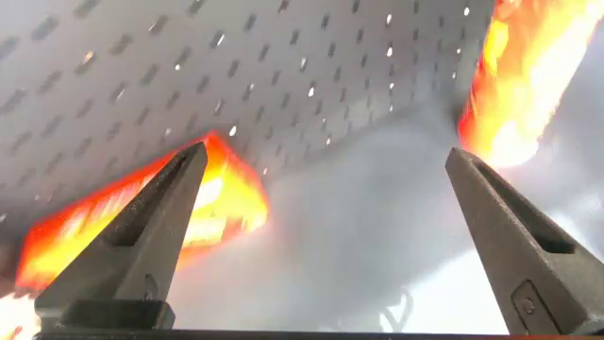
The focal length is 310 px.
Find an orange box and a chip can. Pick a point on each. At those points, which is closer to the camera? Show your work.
Orange box: at (225, 196), depth ≈ 24.9 cm
Chip can: at (519, 85), depth ≈ 20.7 cm
Compare the depths: 20.7 < 24.9
Closer: chip can
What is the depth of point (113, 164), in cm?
23.0
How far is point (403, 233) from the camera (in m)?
0.27
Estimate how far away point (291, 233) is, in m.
0.29
